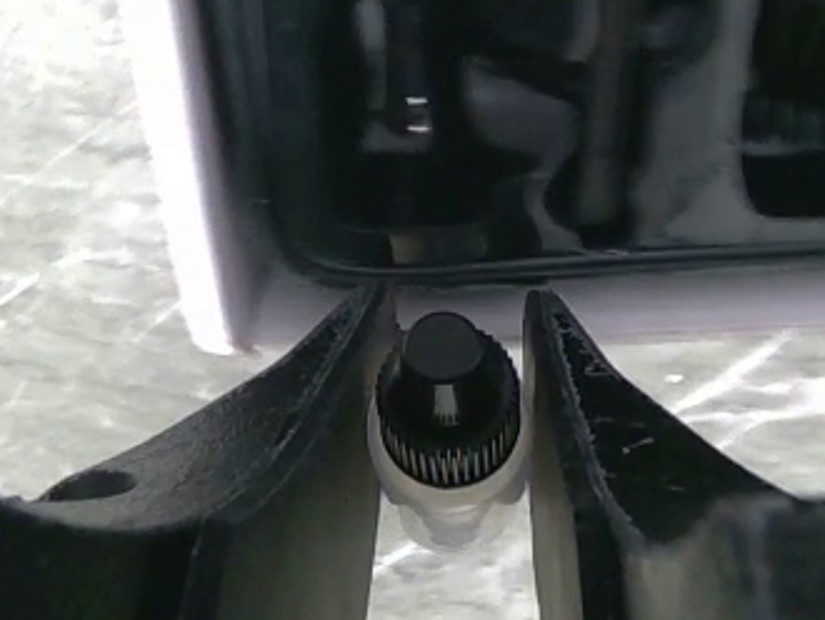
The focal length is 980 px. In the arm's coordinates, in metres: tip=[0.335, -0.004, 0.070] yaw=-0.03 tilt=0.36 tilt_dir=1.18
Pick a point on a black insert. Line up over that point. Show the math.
Black insert: pixel (528, 223)
Spot straight below the gripper: (460, 307)
Offset right in the image ≈ 0.013 m
Offset up in the image ≈ 0.007 m
Image right, in the arm's axes = (cos(yaw), sin(yaw)) = (cos(-0.03), sin(-0.03)) = (1.000, -0.030)
Image up, in the arm's axes = (-sin(yaw), cos(yaw)) = (0.030, 1.000)
Move = offset right · image right + offset up · image up = 0.013 · (1.000, -0.030) + 0.007 · (0.030, 1.000) = (0.013, 0.007) m
Target = tip + move = (0.335, -0.004) + (0.013, 0.007) = (0.348, 0.003) m
Length of the move = √(0.013² + 0.007²) = 0.015 m
Lined up to begin with (within 0.02 m)? 0.015 < 0.02, so yes
